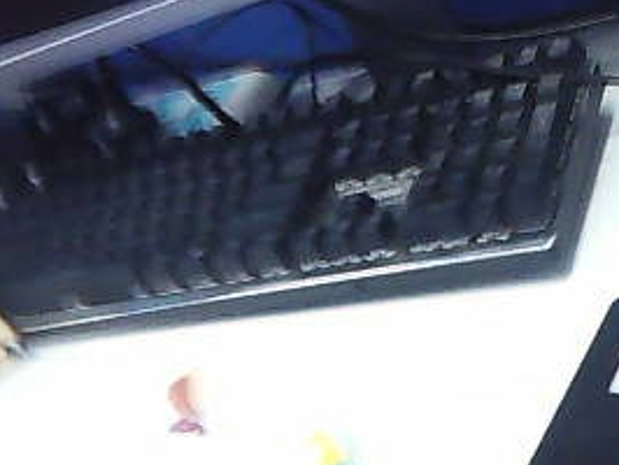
The depth of the spot at column 506, row 89 is 20.5in.
Seen from the camera, the spot at column 108, row 270 lies at a depth of 23.9in.
In the comparison between the spot at column 136, row 289 and the spot at column 222, row 428, the closer to the camera is the spot at column 222, row 428.
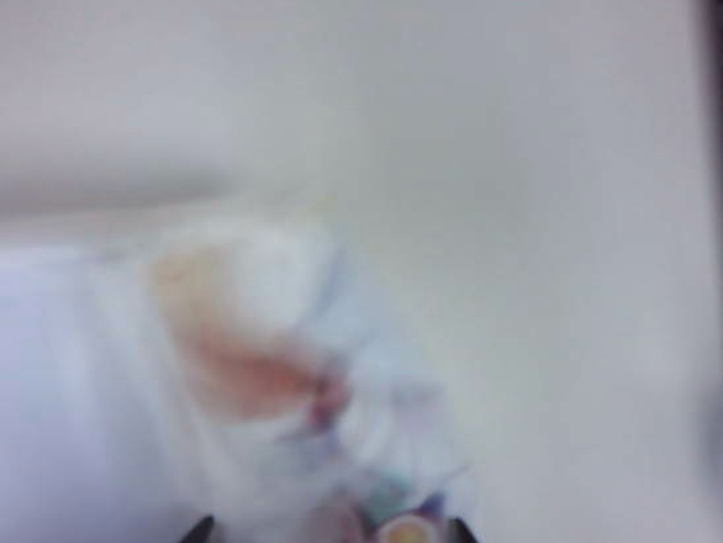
The depth of the spot at column 199, row 169 is 6.2in.
Seen from the camera, the spot at column 199, row 37 lies at a depth of 6.4in.
In the comparison between the spot at column 346, row 60 and the spot at column 36, row 198, the closer to the camera is the spot at column 36, row 198.
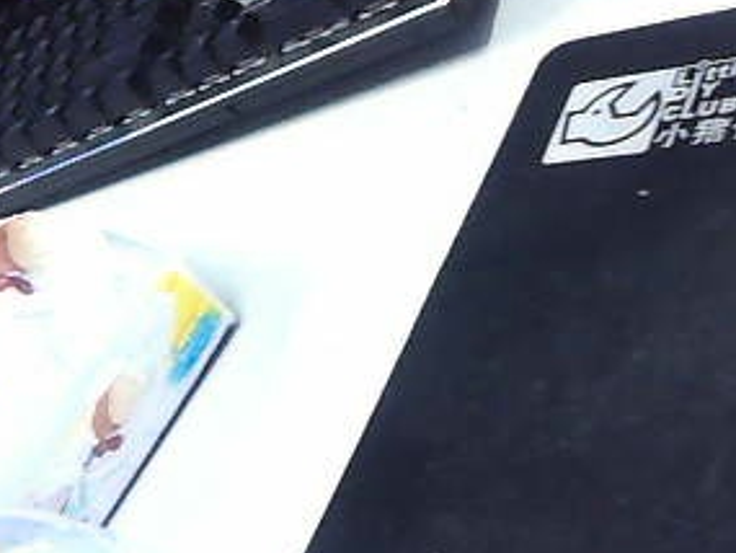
The depth of the spot at column 414, row 156 is 15.3in.
Seen from the camera, the spot at column 192, row 223 lies at a depth of 17.6in.
In the comparison between the spot at column 275, row 443 and the spot at column 404, row 507, the closer to the camera is the spot at column 404, row 507.
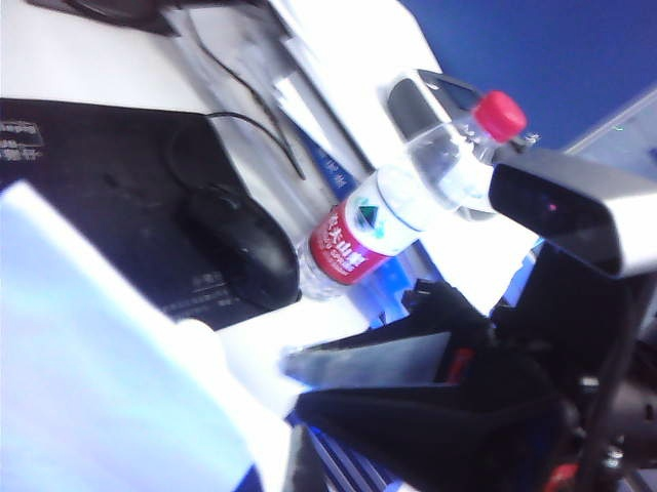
The depth of the spot at column 148, row 203 is 14.1in.
Seen from the camera, the spot at column 418, row 361 lies at a depth of 7.6in.
In the comparison between the spot at column 590, row 288 and the spot at column 278, row 399, the closer to the camera is the spot at column 590, row 288.
